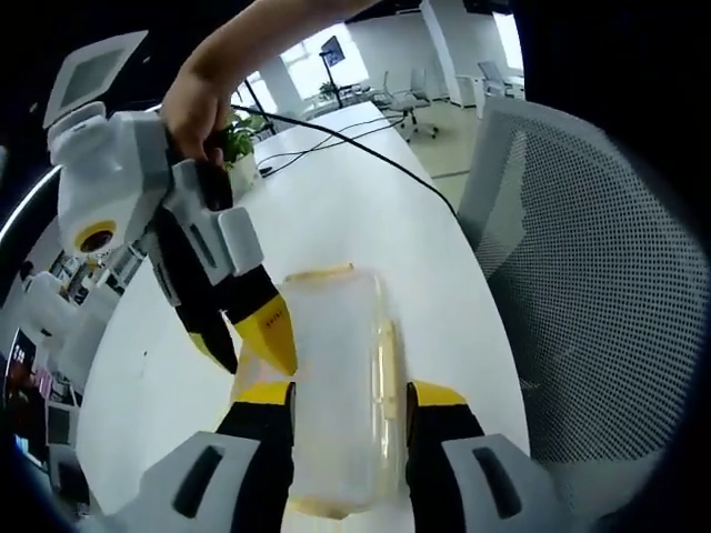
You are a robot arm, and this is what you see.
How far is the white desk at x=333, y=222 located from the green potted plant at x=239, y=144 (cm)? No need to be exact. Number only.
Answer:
52
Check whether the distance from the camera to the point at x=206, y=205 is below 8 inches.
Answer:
yep
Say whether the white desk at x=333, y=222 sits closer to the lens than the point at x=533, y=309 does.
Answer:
nope
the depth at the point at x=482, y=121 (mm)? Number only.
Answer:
192
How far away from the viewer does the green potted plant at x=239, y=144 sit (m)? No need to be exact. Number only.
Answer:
0.60
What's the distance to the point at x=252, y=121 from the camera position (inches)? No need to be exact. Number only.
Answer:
22
